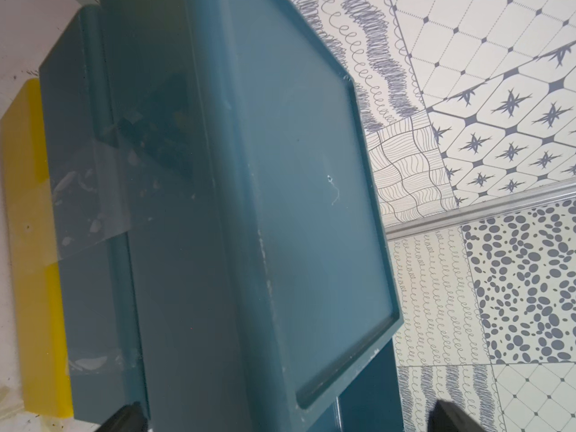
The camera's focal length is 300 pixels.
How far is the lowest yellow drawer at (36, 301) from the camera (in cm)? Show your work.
Real size ~ 19.8 cm
Opposite edges: (17, 93), (48, 416)
Size in pixels = sqrt((48 - 17)**2 + (416 - 93)**2) = 324 px
Distance from the camera = focal length * real size / size in pixels = 300 * 19.8 / 324 = 18.3 cm
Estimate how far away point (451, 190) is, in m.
0.706
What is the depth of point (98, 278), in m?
0.151
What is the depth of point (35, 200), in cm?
19.1
